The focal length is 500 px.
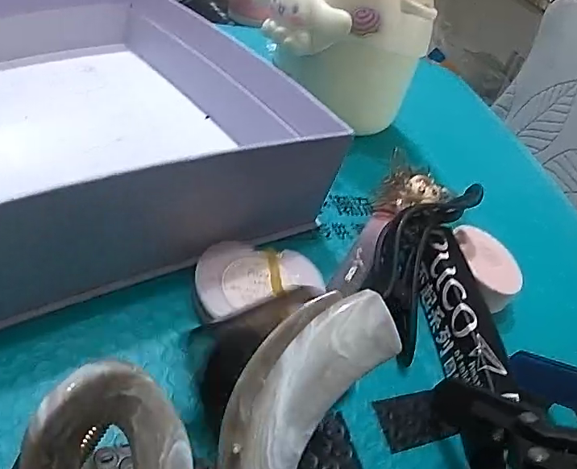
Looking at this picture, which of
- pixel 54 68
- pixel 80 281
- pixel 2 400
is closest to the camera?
pixel 2 400

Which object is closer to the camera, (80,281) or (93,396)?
(93,396)

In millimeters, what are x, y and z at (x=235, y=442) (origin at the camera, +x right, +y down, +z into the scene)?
(-10, 43, 97)

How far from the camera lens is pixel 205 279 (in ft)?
0.627

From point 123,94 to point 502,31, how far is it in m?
2.279

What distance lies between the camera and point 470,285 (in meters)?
0.225

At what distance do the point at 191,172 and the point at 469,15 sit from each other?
2.379 m

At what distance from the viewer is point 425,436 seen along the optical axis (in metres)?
0.186

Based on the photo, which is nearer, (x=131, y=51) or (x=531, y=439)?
(x=531, y=439)

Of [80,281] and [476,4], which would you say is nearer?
[80,281]

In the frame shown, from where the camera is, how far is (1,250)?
0.134 metres

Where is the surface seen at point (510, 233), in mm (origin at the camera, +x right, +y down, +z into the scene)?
(164, -8, 338)

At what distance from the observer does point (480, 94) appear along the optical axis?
2035 millimetres

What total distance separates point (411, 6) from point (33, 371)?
0.913 feet

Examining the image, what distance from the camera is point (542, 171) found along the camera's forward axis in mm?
445

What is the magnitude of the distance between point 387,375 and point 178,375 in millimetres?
89

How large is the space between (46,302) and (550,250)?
0.346 metres

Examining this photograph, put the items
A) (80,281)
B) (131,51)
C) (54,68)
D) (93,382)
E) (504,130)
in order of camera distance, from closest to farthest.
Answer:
1. (93,382)
2. (80,281)
3. (54,68)
4. (131,51)
5. (504,130)

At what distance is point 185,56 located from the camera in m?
0.298

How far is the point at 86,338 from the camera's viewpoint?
0.164 meters

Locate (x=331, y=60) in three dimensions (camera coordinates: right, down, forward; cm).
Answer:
(3.2, -10.9, 29.8)

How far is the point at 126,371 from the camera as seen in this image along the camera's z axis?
89mm

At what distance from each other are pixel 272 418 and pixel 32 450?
0.159 feet
